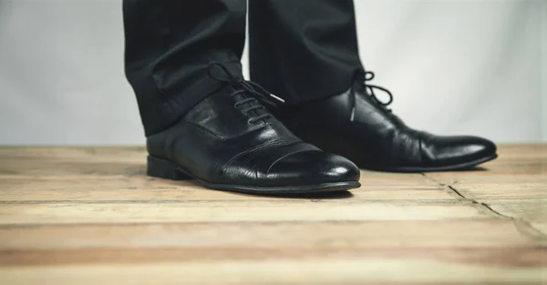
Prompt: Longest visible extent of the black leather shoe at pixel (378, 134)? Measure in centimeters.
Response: I'd put the black leather shoe at pixel (378, 134) at 29 cm.

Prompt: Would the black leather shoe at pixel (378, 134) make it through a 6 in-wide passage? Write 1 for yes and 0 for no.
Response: 1

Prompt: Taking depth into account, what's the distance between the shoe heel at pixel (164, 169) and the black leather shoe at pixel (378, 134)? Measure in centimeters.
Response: Close to 28 cm.

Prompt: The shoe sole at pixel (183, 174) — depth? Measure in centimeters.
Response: 114 cm.

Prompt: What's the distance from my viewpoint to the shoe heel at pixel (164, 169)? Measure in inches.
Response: The depth is 45 in.

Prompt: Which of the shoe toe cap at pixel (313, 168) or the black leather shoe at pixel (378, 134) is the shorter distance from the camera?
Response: The shoe toe cap is the nearer one.

